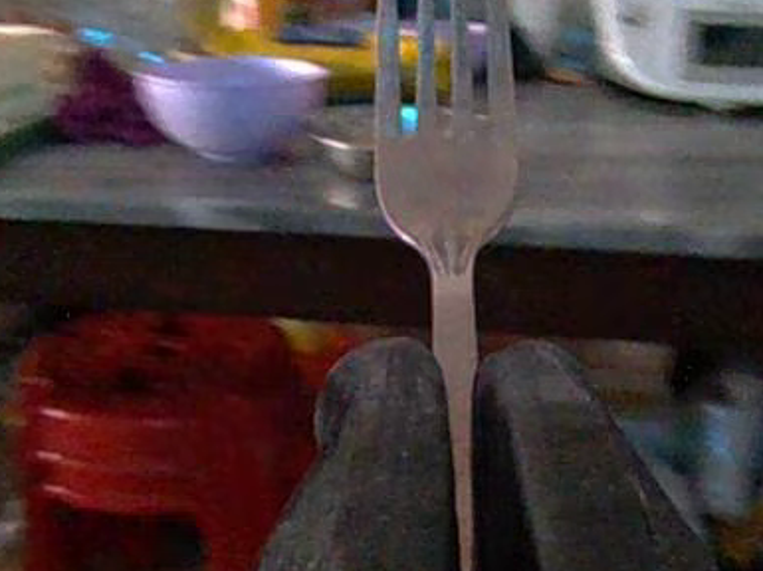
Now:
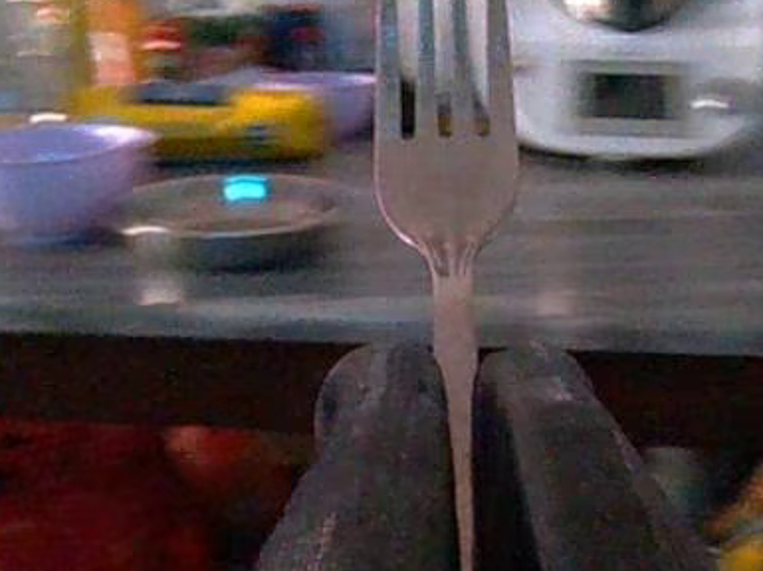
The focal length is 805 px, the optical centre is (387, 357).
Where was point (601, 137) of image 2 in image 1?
[711, 84]
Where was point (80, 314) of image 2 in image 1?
[291, 215]
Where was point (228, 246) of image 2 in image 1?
hidden
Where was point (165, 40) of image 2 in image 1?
out of view
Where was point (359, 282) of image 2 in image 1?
[525, 197]
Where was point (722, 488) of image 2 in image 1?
out of view
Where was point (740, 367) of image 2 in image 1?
out of view
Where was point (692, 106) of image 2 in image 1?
out of view
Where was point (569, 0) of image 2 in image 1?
out of view
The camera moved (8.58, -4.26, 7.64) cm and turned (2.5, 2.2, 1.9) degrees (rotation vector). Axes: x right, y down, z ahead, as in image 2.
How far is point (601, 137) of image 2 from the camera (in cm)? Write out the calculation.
Same point in image 1: (711, 84)
Lens distortion: small
Without the rotation = (711, 84) rotated by (-2.5, -2.2, -1.9) degrees = (663, 116)
Parallax in x = 663 - 601 = 62 px
Pixels from centre = 663 - 387 = 276 px
Depth = (focal length * move right - pixels from centre * move ahead) / parallax = (805 * 8.58 - 276 * 7.64) / 62 = (6906.9 - 2108.64) / 62 = 4798.26 / 62 = 77.4 cm
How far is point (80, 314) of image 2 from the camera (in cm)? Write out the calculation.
Same point in image 1: (291, 215)
Lens distortion: small
Without the rotation = (291, 215) rotated by (-2.5, -2.2, -1.9) degrees = (256, 254)
Parallax in x = 256 - 80 = 176 px
Pixels from centre = 256 - 387 = -131 px
Depth = (focal length * move right - pixels from centre * move ahead) / parallax = (805 * 8.58 - (-131) * 7.64) / 176 = (6906.9 - (-1000.84)) / 176 = 7907.74 / 176 = 44.9 cm
